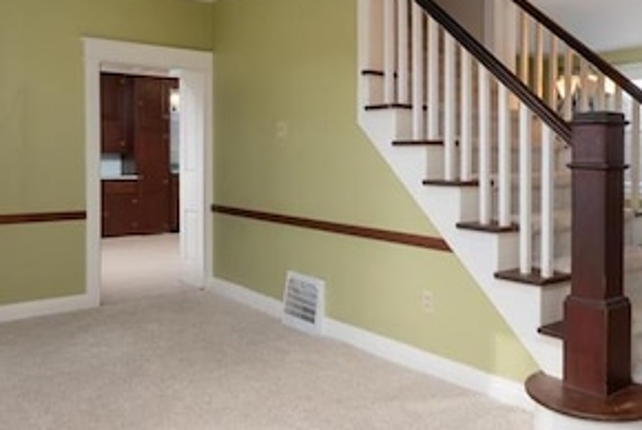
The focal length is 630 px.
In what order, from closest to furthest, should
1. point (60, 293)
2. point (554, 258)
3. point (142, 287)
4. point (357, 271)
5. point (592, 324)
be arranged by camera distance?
point (592, 324), point (554, 258), point (357, 271), point (60, 293), point (142, 287)

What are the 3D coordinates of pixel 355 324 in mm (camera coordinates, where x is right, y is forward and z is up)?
(222, 3841, -665)

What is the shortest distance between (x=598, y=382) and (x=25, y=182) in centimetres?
389

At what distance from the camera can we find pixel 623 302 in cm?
241

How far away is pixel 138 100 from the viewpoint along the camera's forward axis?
898 centimetres

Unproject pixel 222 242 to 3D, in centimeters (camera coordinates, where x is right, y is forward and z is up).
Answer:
(-78, 519, -22)

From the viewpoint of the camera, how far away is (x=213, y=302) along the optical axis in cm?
496

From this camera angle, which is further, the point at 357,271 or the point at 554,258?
the point at 357,271

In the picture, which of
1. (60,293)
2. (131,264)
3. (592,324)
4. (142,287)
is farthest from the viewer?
(131,264)

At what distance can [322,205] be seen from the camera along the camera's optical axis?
410cm

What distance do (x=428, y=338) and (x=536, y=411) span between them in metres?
0.84

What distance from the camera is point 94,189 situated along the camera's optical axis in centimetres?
482

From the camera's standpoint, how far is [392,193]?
3.56 m

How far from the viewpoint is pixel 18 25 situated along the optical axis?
14.6 feet

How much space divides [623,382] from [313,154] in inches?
93.8

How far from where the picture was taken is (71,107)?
4.68 meters

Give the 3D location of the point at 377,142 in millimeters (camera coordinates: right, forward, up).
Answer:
(338, 3621, 417)

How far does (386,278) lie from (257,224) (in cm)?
145

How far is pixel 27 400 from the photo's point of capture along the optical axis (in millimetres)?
3040

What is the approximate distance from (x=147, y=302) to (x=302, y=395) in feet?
7.58

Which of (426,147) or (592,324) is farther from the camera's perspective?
(426,147)

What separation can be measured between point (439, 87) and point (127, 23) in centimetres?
253
